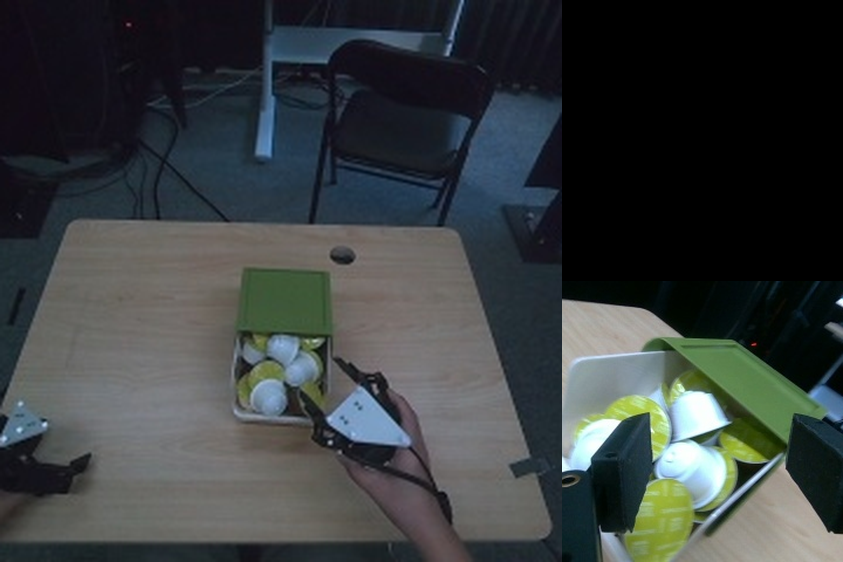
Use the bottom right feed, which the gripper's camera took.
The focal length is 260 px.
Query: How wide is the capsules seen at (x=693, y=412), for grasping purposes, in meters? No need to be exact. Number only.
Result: 0.04
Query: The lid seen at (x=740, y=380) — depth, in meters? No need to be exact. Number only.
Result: 0.23
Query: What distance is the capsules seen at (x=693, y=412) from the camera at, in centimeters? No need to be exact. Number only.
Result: 19
